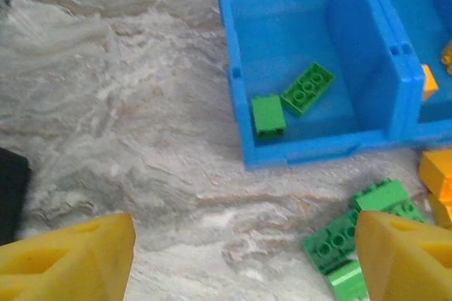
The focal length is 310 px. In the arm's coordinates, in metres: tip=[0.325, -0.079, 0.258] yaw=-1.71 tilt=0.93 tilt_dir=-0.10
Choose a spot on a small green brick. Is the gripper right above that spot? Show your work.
Small green brick: at (388, 192)
Going straight down, the gripper lands at: (256, 260)
Error right in the picture: about 0.130 m
Error up in the picture: about 0.059 m
Picture right, in the arm's axes = (cos(yaw), sin(yaw)) = (cos(-1.71), sin(-1.71)) = (-0.139, -0.990)
Picture up, in the arm's axes = (-sin(yaw), cos(yaw)) = (0.990, -0.139)
Move = error right * picture right + error up * picture up = 0.130 * (-0.139, -0.990) + 0.059 * (0.990, -0.139) = (0.040, -0.137) m
Target = tip + move = (0.325, -0.079) + (0.040, -0.137) = (0.365, -0.216) m
Distance to move = sqrt(0.040^2 + (-0.137)^2) = 0.143 m
Lined up (within 0.02 m)? 0.143 >= 0.02, so no
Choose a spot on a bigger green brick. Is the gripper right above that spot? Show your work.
Bigger green brick: at (327, 248)
Going straight down, the gripper lands at: (256, 260)
Error right in the picture: about 0.068 m
Error up in the picture: about 0.010 m
Picture right, in the arm's axes = (cos(yaw), sin(yaw)) = (cos(-1.71), sin(-1.71)) = (-0.139, -0.990)
Picture up, in the arm's axes = (-sin(yaw), cos(yaw)) = (0.990, -0.139)
Move = error right * picture right + error up * picture up = 0.068 * (-0.139, -0.990) + 0.010 * (0.990, -0.139) = (0.000, -0.069) m
Target = tip + move = (0.325, -0.079) + (0.000, -0.069) = (0.325, -0.148) m
Distance to move = sqrt(0.000^2 + (-0.069)^2) = 0.069 m
Lined up (within 0.02 m)? 0.069 >= 0.02, so no
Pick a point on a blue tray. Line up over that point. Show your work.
Blue tray: at (305, 0)
Going straight down, the gripper lands at: (256, 260)
Error right in the picture: about 0.076 m
Error up in the picture: about 0.318 m
Picture right, in the arm's axes = (cos(yaw), sin(yaw)) = (cos(-1.71), sin(-1.71)) = (-0.139, -0.990)
Picture up, in the arm's axes = (-sin(yaw), cos(yaw)) = (0.990, -0.139)
Move = error right * picture right + error up * picture up = 0.076 * (-0.139, -0.990) + 0.318 * (0.990, -0.139) = (0.304, -0.119) m
Target = tip + move = (0.325, -0.079) + (0.304, -0.119) = (0.629, -0.198) m
Distance to move = sqrt(0.304^2 + (-0.119)^2) = 0.326 m
Lined up already (within 0.02 m)? 0.326 >= 0.02, so no
